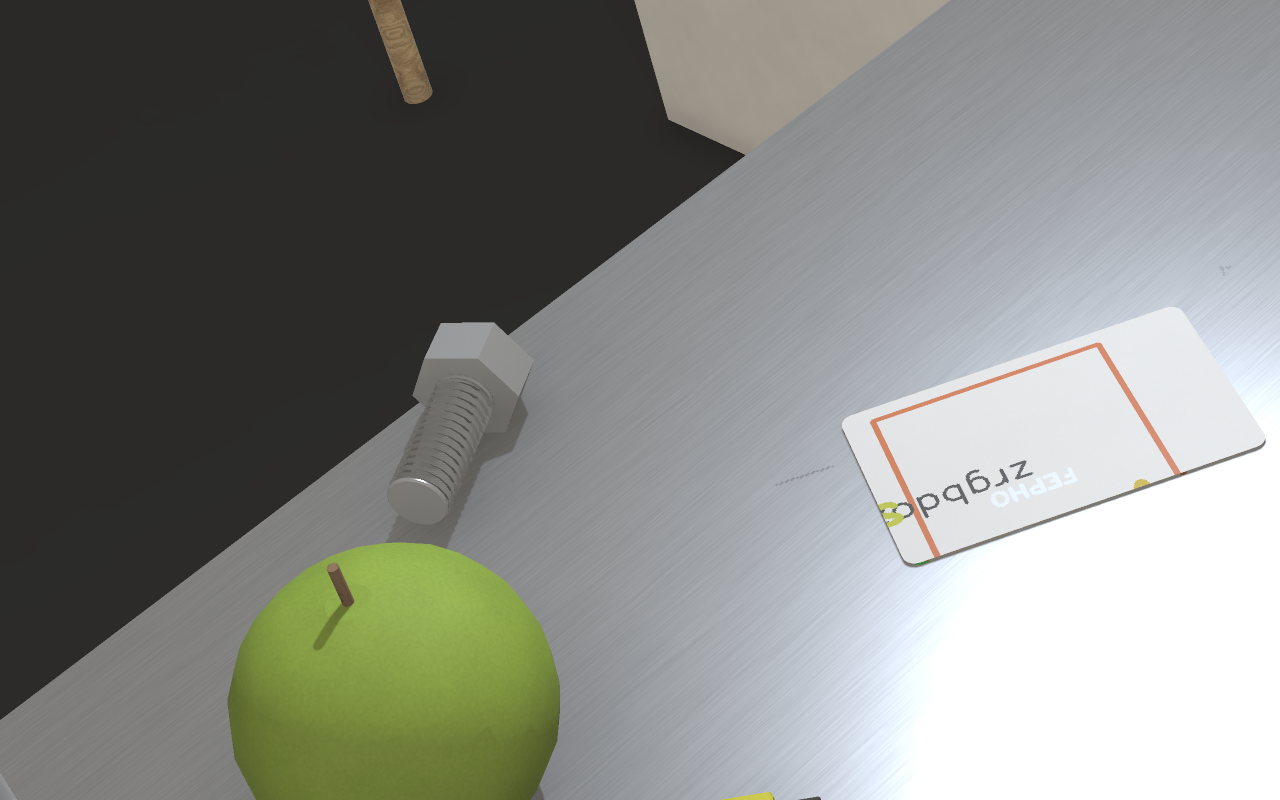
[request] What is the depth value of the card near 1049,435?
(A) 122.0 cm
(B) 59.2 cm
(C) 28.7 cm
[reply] (B) 59.2 cm
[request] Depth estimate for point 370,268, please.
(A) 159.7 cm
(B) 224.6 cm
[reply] (B) 224.6 cm
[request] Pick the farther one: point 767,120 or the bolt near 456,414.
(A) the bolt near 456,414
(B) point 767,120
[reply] (B) point 767,120
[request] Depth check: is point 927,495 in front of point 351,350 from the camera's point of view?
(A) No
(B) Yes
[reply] (B) Yes
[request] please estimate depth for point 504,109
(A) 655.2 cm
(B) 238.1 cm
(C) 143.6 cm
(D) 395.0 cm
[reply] (B) 238.1 cm
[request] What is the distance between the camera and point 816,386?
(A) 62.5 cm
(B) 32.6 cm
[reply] (A) 62.5 cm
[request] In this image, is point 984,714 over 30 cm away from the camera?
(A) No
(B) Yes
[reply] (B) Yes
